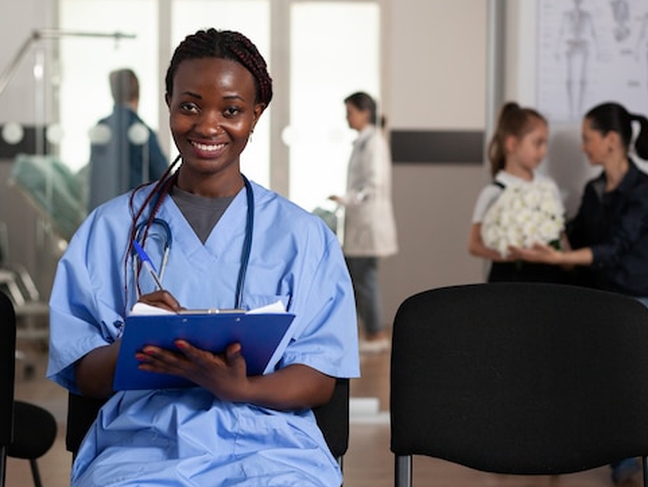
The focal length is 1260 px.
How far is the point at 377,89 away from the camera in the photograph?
520 centimetres

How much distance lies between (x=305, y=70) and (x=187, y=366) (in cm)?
347

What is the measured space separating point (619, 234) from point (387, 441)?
118 centimetres

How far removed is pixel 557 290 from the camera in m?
2.24

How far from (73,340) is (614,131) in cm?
293

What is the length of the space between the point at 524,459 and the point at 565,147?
2.95 meters

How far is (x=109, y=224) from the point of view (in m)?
2.05

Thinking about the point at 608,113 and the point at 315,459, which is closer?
the point at 315,459

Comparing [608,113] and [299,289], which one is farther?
[608,113]

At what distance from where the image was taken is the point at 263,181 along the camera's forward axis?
16.9ft

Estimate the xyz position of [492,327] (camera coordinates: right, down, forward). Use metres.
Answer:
(0.30, 0.15, 2.22)

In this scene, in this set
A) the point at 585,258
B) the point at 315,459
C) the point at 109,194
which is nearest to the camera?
the point at 315,459

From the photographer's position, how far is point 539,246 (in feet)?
14.1

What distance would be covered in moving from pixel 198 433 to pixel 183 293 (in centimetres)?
22

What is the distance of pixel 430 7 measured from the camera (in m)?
7.65

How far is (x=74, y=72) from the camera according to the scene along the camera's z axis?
5.15 metres

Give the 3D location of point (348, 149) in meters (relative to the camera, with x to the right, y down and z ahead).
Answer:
(0.10, -0.39, 5.18)

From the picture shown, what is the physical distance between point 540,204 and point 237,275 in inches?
97.5

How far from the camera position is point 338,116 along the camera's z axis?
5.18 metres

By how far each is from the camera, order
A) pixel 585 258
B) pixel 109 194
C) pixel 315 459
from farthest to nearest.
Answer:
pixel 109 194 → pixel 585 258 → pixel 315 459

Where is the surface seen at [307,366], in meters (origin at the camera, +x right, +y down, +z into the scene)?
(-0.03, 0.20, 2.00)

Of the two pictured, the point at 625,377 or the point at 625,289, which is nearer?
the point at 625,377

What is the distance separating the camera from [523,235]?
4.30 m
